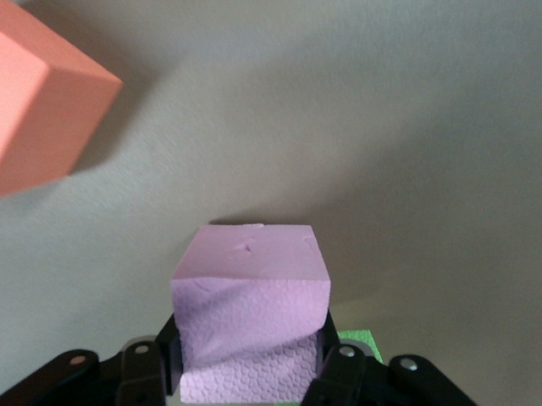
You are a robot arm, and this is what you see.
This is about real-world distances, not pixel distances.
Input: What's the spatial distance between the spot at pixel (223, 74) and the spot at pixel (15, 362)? Reply in plain English.
Output: The distance is about 8.8 inches.
Input: Tell me how far into the scene the spot at pixel (217, 91) sits, measured from the camera. Reply in plain English.
Output: I'd say 6.6 inches.
Input: Is it the spot at pixel (333, 393) or the spot at pixel (223, 74) that's farther from the camera? Reply in plain English.
Output: It's the spot at pixel (223, 74).
Input: Could you tell me how far apart the spot at pixel (333, 393) and the spot at pixel (217, 91) really are? Reply in plain English.
Output: roughly 5.6 inches
Input: What's the spatial distance between the spot at pixel (367, 66) and the spot at pixel (185, 237)? Reply in plain English.
Output: Around 5.3 inches, point to point.
Input: Tell me which of the spot at pixel (35, 376) and the spot at pixel (367, 66) is more distant from the lens. Reply in plain English.
Output: The spot at pixel (367, 66), it's more distant.
Input: What's the depth to the spot at pixel (15, 362)? Reply in plain English.
Output: 8.3 inches or so.
